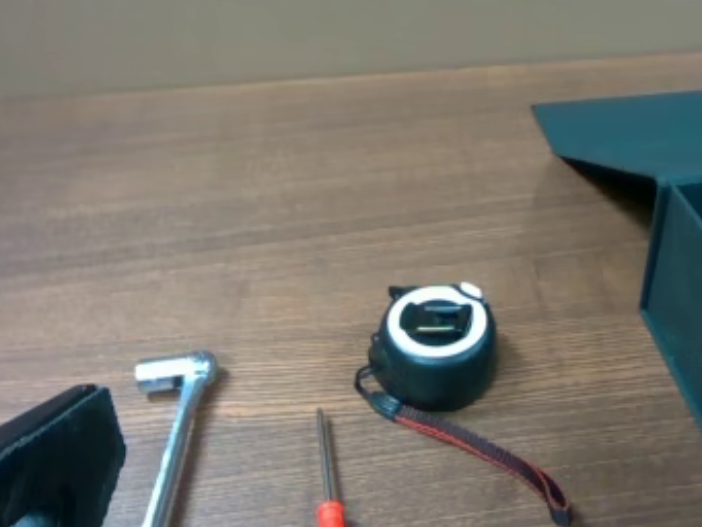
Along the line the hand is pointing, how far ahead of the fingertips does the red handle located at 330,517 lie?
95 millimetres

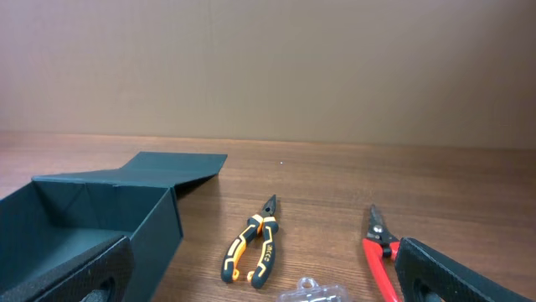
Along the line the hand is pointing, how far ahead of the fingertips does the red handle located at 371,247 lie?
174 millimetres

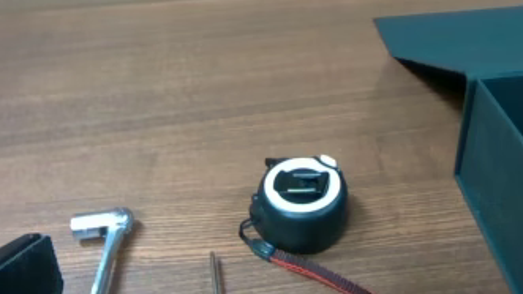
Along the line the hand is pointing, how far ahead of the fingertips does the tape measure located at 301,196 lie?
163 millimetres

